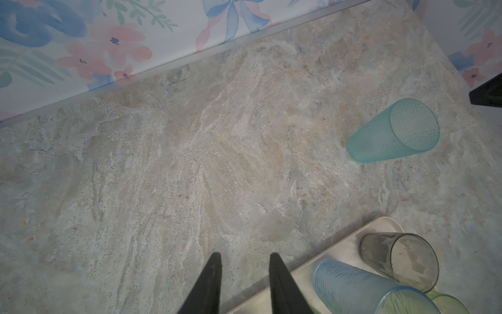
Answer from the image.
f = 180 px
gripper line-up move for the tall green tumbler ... 227 mm right; 3 mm up
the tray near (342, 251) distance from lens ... 321 mm
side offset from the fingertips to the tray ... 174 mm right
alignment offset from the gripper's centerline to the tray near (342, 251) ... 174 mm right; 196 mm down
